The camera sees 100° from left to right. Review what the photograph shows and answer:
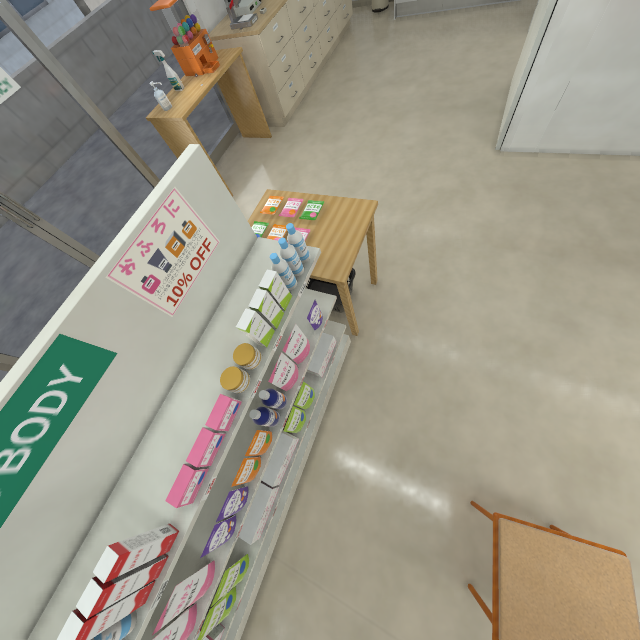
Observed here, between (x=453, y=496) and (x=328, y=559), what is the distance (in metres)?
0.742

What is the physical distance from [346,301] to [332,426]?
814 mm

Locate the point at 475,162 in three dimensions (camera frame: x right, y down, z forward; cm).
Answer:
(136.0, -137.8, 232.5)

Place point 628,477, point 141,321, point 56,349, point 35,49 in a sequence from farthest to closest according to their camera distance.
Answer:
point 35,49 > point 628,477 > point 141,321 > point 56,349

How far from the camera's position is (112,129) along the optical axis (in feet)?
7.271

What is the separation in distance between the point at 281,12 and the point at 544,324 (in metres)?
3.719

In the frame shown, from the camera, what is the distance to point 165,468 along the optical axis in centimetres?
77.4

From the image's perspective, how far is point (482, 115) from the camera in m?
2.550

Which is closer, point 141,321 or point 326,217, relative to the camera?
point 141,321

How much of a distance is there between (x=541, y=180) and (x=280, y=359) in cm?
251.6

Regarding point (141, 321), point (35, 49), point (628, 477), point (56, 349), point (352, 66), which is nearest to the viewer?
point (56, 349)

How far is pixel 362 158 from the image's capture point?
2675 mm

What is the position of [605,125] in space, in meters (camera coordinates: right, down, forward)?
(2.061, -1.404, 1.919)

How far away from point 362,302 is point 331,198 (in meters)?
0.800

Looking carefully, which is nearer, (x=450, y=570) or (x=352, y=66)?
(x=450, y=570)

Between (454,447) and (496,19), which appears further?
(496,19)

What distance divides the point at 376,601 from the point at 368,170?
311.5 cm

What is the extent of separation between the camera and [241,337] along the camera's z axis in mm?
904

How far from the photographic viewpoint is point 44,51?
177.6 cm

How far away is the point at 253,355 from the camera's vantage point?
2.622 feet

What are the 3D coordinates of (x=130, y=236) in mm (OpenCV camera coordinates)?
(-464, -205, 652)

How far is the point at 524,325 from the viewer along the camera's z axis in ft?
5.511

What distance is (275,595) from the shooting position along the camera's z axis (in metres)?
1.399
